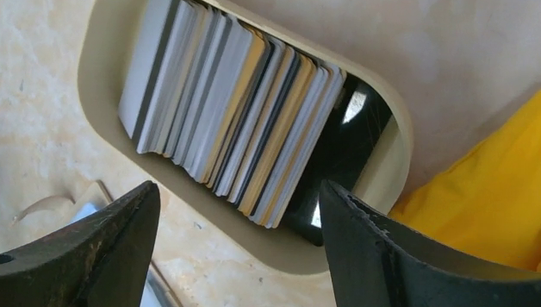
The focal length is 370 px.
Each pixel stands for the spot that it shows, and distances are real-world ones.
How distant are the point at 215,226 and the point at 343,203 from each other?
0.296 feet

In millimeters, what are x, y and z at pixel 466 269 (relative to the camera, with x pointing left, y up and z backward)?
(-35, -21, -69)

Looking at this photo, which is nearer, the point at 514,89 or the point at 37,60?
the point at 514,89

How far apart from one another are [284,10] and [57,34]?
0.637 ft

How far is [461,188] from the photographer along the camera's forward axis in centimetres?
15.7

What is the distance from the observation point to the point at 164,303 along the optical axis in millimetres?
268

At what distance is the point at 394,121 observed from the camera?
0.558ft

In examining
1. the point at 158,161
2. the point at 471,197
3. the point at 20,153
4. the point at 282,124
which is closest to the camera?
the point at 471,197

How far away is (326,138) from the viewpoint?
0.181 m

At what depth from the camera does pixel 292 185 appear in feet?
0.602

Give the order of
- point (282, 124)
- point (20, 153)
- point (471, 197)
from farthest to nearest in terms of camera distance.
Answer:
point (20, 153) > point (282, 124) > point (471, 197)

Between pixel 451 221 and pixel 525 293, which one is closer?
pixel 525 293

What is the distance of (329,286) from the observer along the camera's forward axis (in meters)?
0.218

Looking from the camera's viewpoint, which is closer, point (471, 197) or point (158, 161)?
point (471, 197)

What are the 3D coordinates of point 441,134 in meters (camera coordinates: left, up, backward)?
(-0.080, 0.009, -0.178)

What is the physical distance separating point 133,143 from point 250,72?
0.269ft

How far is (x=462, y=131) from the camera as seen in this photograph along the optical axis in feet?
0.572

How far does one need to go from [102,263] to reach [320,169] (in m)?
0.119

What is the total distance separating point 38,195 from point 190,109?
224 mm

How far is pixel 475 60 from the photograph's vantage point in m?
0.167

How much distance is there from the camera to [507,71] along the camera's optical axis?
0.534 ft

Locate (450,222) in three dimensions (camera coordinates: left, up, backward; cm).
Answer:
(-7.6, -2.9, -16.3)

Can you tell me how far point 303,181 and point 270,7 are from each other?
0.317ft
